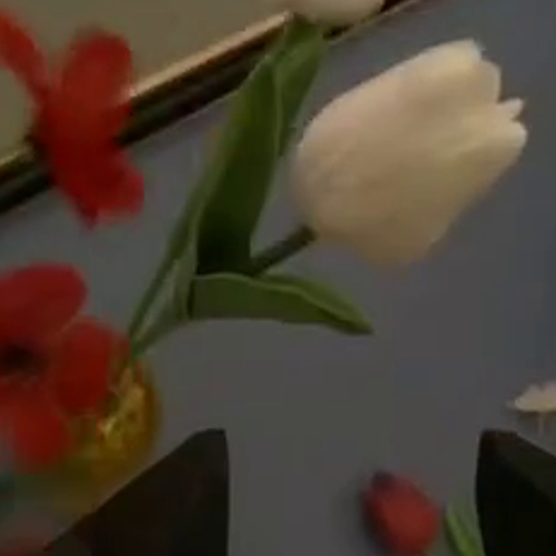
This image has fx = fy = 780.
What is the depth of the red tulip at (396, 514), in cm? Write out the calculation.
Actual size ≈ 4.5 cm
Edge pixels: (369, 487), (430, 548)
Size in pixels = √((430 − 369)² + (548 − 487)²) = 86 px
Depth = focal length × actual size / size in pixels = 780 × 4.5 / 86 = 40.8 cm
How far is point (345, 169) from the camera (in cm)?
14.8
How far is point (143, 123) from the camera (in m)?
0.503
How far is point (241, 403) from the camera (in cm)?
44.7
